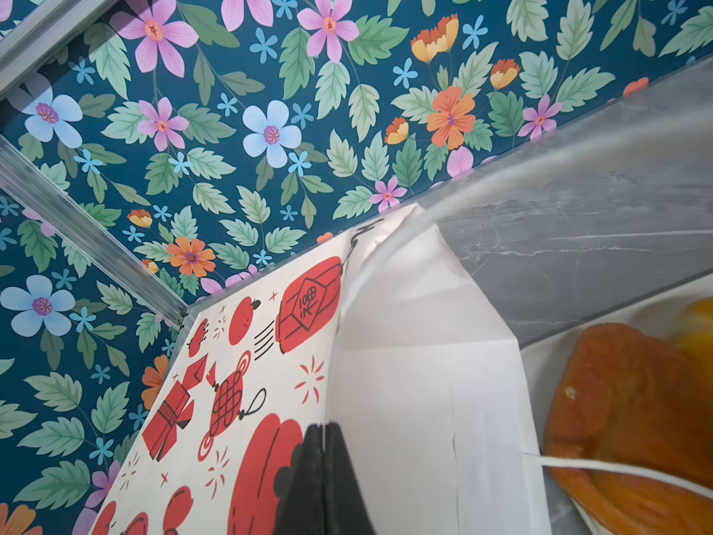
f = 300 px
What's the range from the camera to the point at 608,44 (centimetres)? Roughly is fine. About 44 cm.
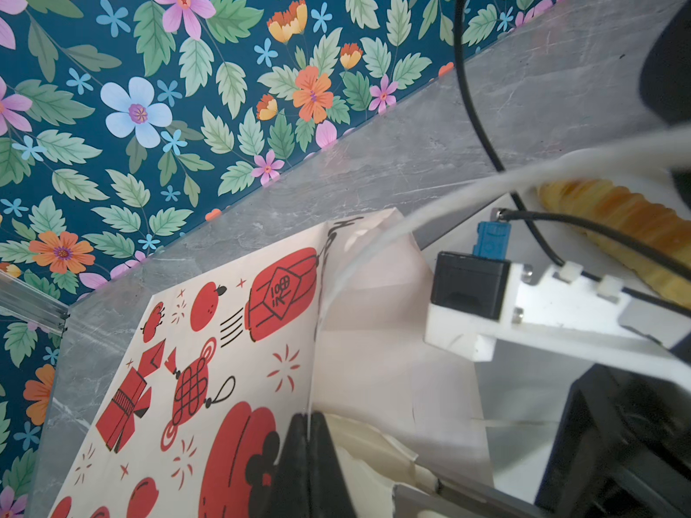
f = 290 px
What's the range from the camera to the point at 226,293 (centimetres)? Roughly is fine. About 21 cm.
